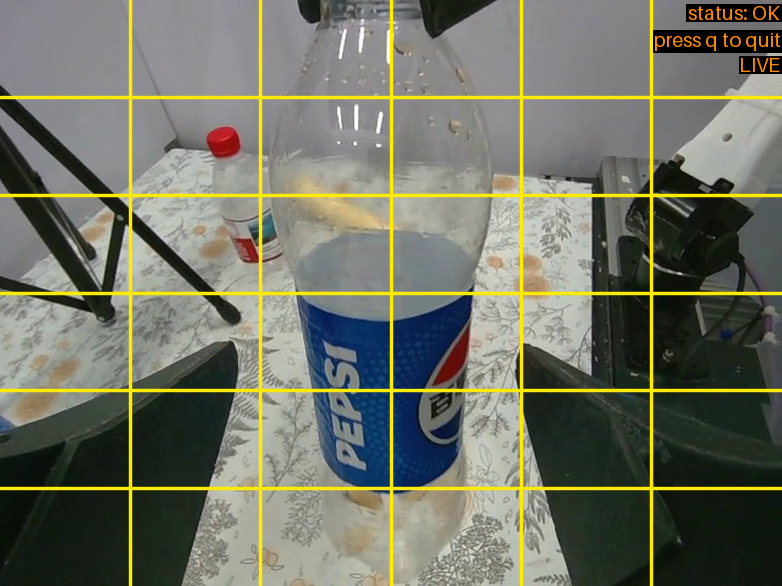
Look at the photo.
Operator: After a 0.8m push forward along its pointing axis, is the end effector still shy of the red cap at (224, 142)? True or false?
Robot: False
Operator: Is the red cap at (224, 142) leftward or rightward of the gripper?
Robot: Hmm, left.
